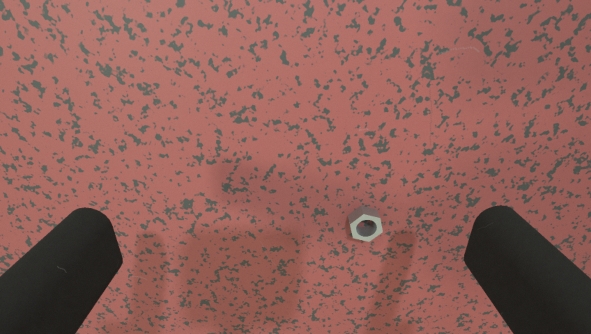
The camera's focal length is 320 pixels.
Please report the distance between the lens and the nut at (368, 229). The z-distance from the camera to the nut at (368, 229) is 0.138 m.
Is point (127, 286) at a shallower depth than point (583, 126)? Return a boolean. False
Would point (225, 248) be more than 0.06 m from the camera in this shot? Return a boolean. True
At what distance from the camera does point (61, 195) appear? The estimated depth of point (61, 195) from the camera is 0.134 m.
